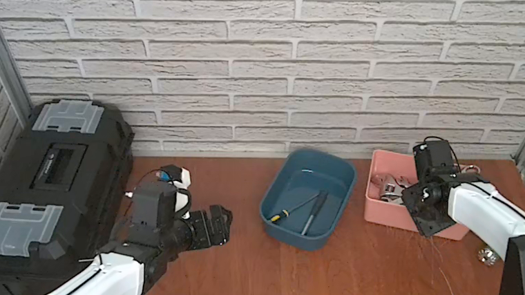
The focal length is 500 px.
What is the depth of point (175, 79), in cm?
110.3
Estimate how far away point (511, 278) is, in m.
0.591
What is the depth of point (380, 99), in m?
1.145
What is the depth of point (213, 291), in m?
0.994
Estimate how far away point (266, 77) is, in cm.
110.1
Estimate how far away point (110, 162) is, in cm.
105.1
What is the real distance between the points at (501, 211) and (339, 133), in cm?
60.4
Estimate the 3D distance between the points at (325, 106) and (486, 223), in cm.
56.9
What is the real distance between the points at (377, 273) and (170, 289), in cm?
42.1
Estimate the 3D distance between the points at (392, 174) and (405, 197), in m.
0.205
